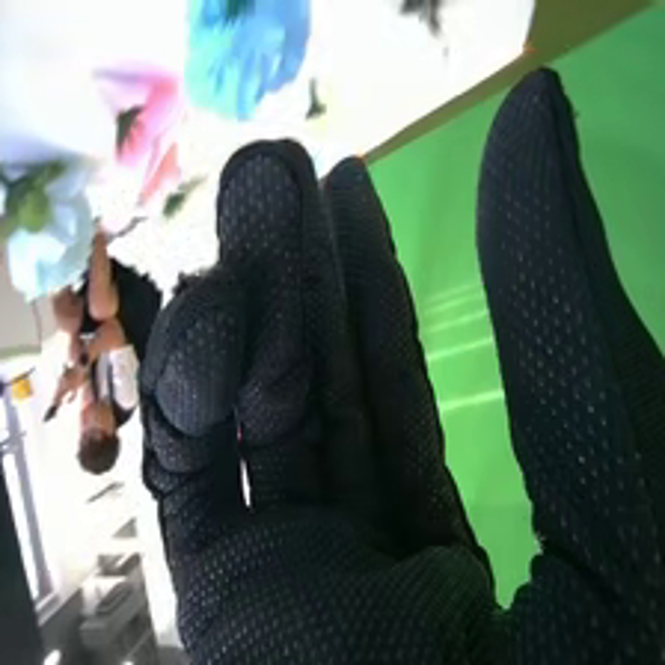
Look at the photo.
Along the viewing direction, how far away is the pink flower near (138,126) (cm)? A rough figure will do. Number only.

14

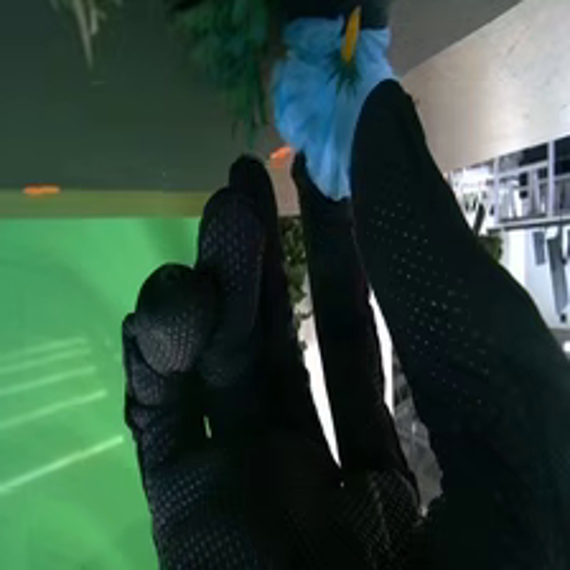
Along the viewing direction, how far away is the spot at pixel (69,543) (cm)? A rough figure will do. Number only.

102

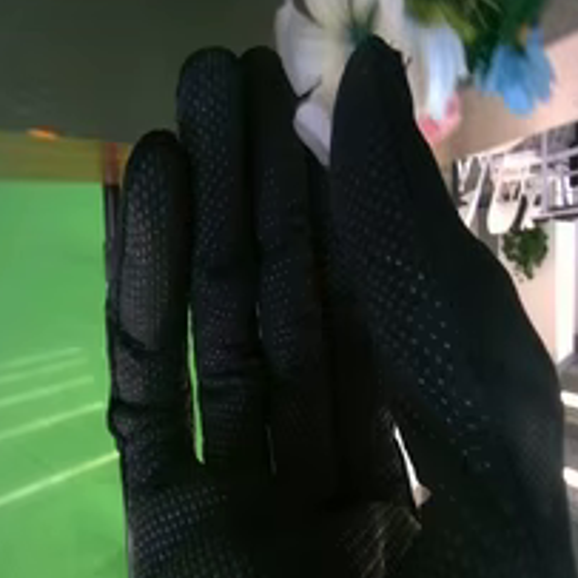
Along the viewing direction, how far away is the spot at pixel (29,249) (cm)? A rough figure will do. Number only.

99

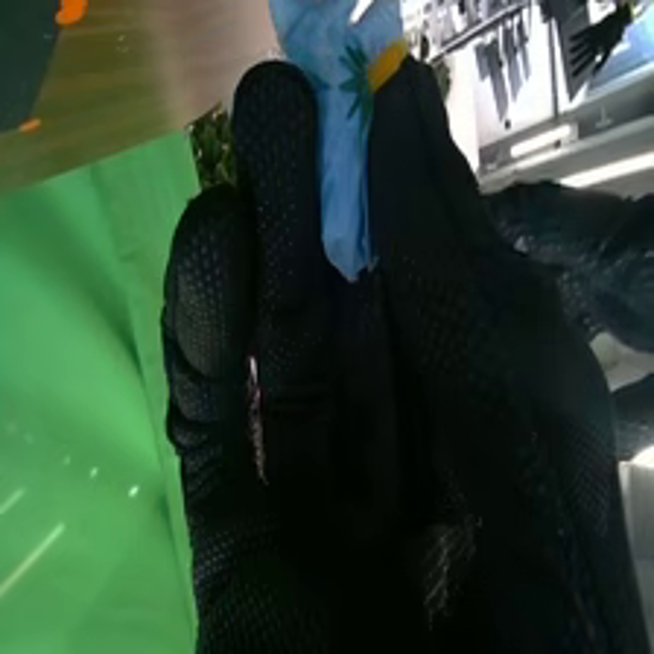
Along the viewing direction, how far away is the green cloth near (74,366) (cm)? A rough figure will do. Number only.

110

